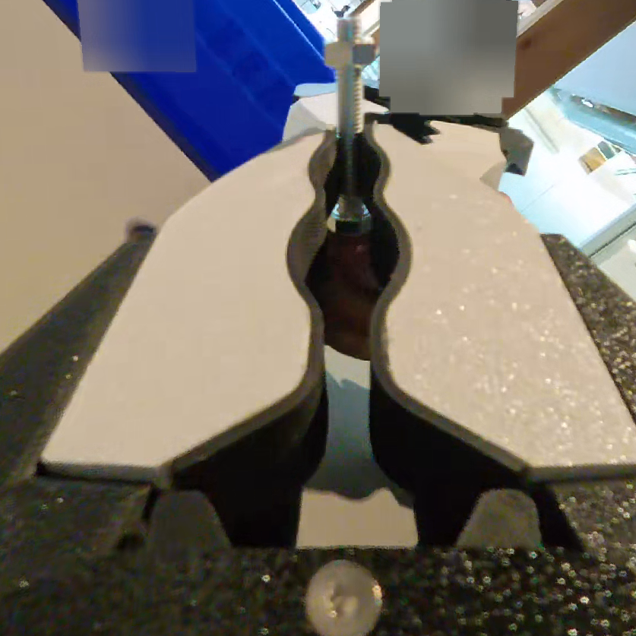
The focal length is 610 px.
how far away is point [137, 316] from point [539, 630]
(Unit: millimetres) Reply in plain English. Measured in 3D, the distance from point [539, 630] to point [137, 316] is 57 mm.
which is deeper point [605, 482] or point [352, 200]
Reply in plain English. Out of point [605, 482] and point [352, 200], the one further from the camera is point [352, 200].
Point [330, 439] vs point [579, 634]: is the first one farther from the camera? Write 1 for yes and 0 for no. 1
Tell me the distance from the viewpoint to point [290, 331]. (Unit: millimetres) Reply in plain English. The distance from the camera to point [290, 331] is 82 mm.
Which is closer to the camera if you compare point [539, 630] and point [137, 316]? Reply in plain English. Between point [539, 630] and point [137, 316], the one closer to the camera is point [539, 630].
